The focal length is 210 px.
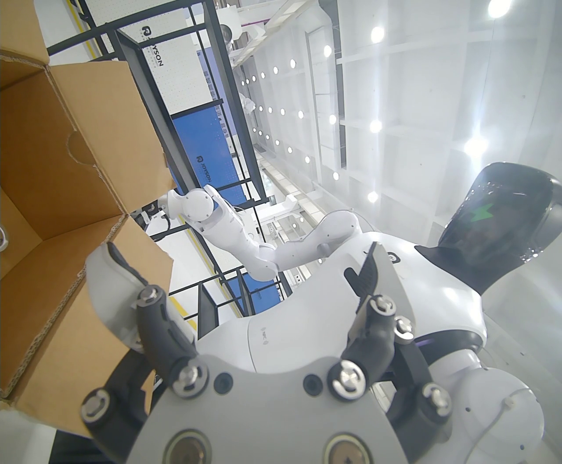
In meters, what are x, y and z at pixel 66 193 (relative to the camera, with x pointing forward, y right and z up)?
(0.315, -0.321, 0.068)

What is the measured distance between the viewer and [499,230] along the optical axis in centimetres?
36.5

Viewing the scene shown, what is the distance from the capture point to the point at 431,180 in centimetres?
370.0

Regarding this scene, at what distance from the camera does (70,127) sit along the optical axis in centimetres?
28.0

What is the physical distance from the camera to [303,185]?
6929mm

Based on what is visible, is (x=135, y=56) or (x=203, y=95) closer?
(x=135, y=56)

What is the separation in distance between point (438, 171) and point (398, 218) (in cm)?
127.6

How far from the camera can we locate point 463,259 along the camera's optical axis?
0.405 metres

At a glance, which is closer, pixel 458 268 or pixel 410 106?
pixel 458 268

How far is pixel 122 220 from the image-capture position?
1.109 feet

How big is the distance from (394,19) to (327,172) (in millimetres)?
3426

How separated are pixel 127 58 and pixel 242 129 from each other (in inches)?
18.20

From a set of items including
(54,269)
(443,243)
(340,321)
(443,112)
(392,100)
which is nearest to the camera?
(54,269)

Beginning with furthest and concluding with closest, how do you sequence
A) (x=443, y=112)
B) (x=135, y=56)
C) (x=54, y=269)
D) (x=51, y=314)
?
1. (x=443, y=112)
2. (x=135, y=56)
3. (x=54, y=269)
4. (x=51, y=314)

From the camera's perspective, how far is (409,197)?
13.674 ft

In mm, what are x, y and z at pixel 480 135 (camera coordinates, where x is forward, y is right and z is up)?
(2771, 3025, 1426)

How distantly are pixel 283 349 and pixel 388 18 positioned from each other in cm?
487.6

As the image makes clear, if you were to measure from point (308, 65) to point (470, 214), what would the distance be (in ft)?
19.851

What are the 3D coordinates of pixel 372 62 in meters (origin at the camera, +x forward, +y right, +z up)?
(3.656, 1.913, 3.179)

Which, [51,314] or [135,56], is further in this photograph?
[135,56]

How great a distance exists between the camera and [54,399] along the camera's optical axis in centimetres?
13.3

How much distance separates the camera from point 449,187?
3458 millimetres

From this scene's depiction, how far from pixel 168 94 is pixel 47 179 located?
271.8 centimetres
